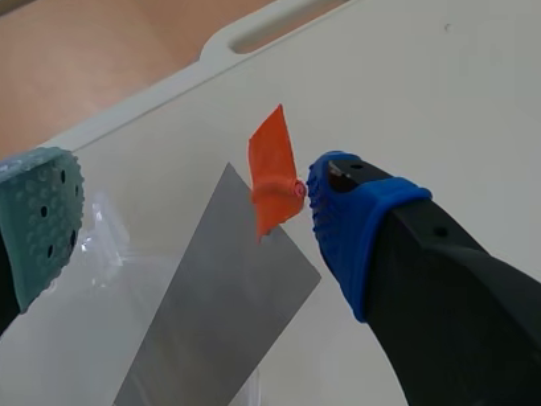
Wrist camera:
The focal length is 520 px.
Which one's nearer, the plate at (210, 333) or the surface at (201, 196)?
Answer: The plate at (210, 333).
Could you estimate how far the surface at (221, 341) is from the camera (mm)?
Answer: 165 millimetres.
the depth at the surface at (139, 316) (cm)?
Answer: 26.6 centimetres.
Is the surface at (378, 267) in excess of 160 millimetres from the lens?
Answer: No.
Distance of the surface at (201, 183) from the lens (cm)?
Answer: 29.1 centimetres.
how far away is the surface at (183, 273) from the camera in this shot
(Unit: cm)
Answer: 17.4 centimetres.
